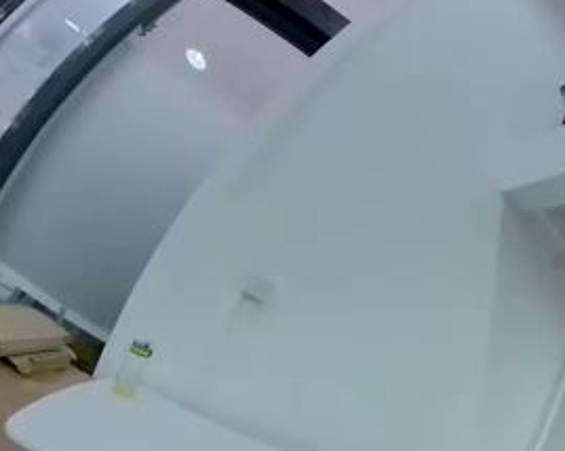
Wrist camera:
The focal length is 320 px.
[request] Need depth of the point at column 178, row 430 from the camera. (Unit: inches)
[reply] 33.5in
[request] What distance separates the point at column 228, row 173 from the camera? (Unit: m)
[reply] 1.305m
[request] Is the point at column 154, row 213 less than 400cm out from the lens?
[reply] yes
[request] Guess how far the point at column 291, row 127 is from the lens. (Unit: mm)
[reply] 1402mm
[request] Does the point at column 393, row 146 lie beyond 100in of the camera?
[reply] no
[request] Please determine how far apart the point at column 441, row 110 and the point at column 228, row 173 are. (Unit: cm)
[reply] 111.6cm
